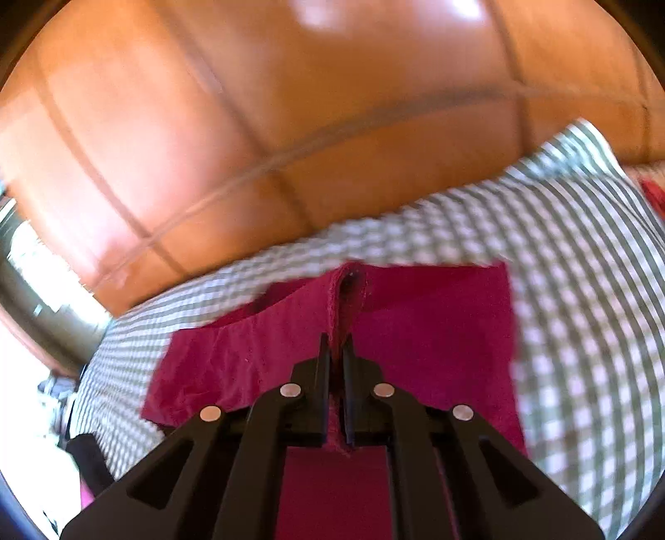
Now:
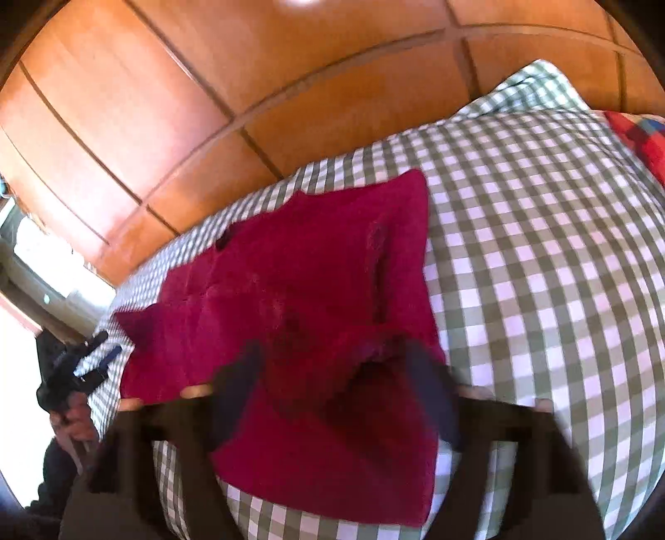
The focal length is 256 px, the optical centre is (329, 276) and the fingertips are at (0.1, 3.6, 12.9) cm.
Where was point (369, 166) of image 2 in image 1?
[431, 238]
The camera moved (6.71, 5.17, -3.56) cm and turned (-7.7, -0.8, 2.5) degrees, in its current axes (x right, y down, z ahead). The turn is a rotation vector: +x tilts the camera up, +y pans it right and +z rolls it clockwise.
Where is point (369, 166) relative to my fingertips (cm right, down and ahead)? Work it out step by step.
Same point in image 1: (431, 238)
Lens distortion: small
Corrected for the turn = (431, 238) rotated by (7.7, 0.8, -2.5) degrees = (436, 197)
Parallax in x = 436 - 369 = 67 px
Pixels from centre = 436 - 329 = 107 px
Depth = (focal length × move right - pixels from centre × move ahead) / parallax = (256 × 6.71 - 107 × (-3.56)) / 67 = (1717.76 - (-380.92)) / 67 = 2098.68 / 67 = 31.3 cm
Right of the camera ≈ 5.3 cm
Down from the camera ≈ -14.5 cm
From the fingertips = (right, down, depth) - fingertips = (5.3, -14.5, 31.3) - (0.1, 3.6, 12.9) = (5.2, -18.1, 18.4) cm
Would the fingertips close on that exact spot? no
